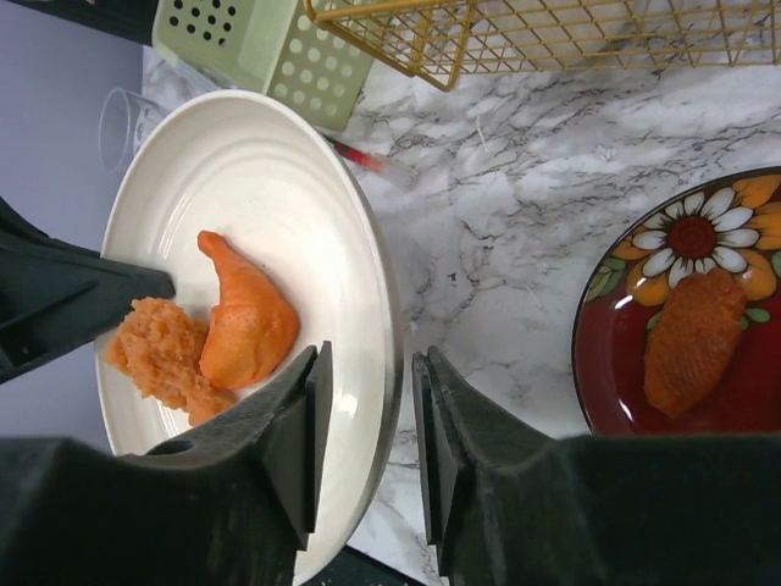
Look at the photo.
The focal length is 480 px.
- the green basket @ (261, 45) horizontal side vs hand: left
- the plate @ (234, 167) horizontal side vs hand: left
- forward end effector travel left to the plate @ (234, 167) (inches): 4.0
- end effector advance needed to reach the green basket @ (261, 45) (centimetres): 39.9
